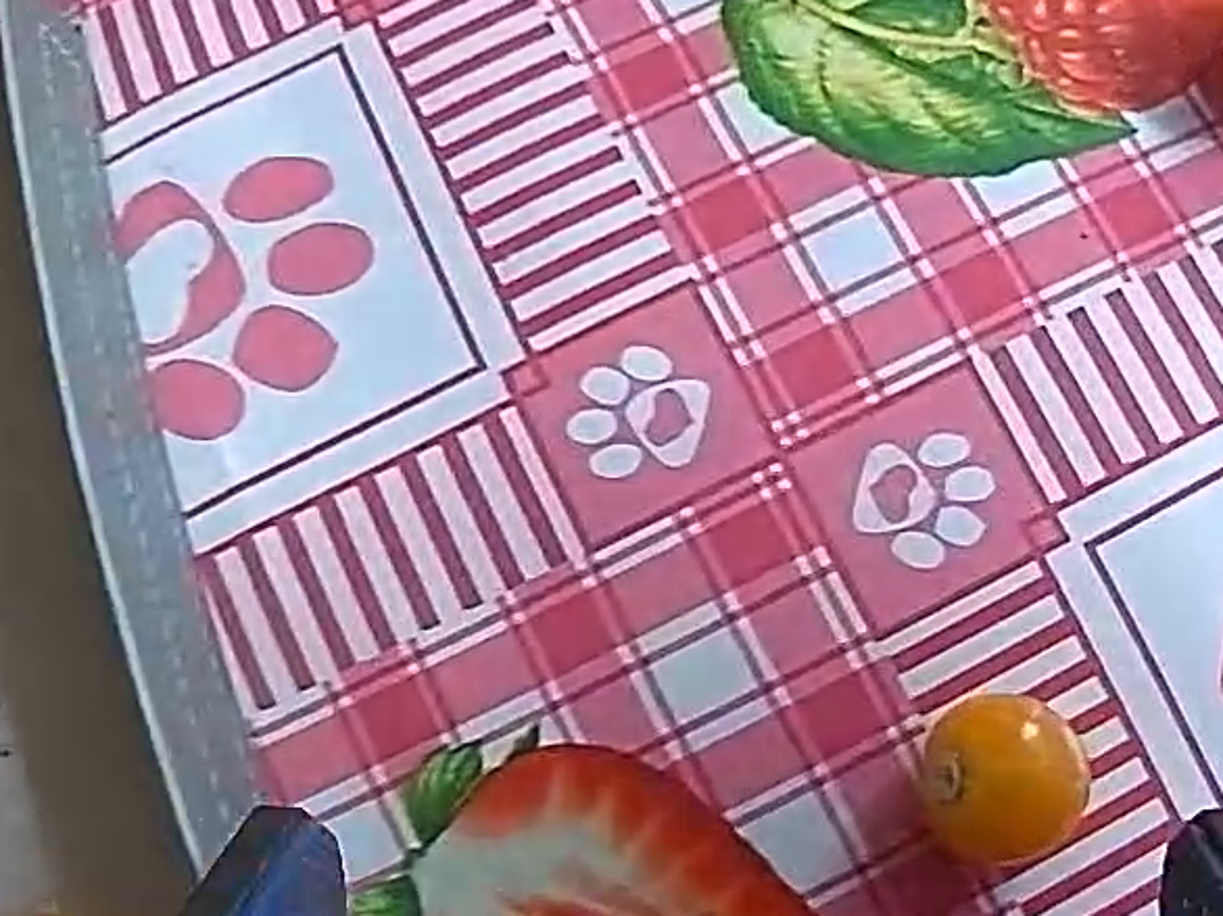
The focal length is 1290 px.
Operator: Where would you grab the yellow cherry tomato @ (1009, 783), its left or right side, to pull it out toward the nearest side edge of the image?
Robot: right
Operator: If the yellow cherry tomato @ (1009, 783) were slid sideways to the farther side edge of the photo, which edge would it reach, right or left?
Robot: left
